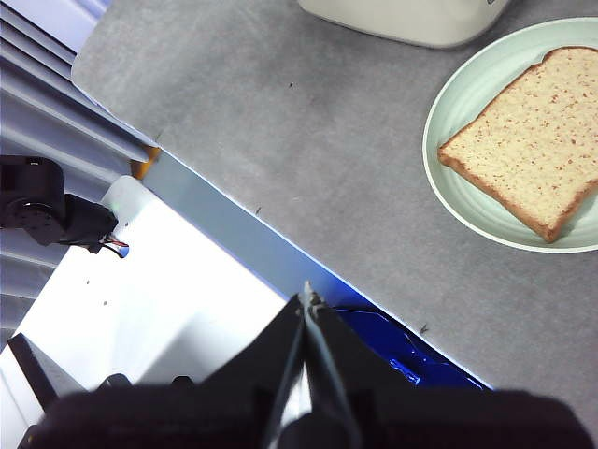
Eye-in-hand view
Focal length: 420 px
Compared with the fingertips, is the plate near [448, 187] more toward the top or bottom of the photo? top
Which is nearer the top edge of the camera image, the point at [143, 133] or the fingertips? the point at [143, 133]
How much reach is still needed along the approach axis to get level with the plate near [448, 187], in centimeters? 23.3
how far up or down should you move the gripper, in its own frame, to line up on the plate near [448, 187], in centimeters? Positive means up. -3.0
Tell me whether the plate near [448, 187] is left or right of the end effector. right
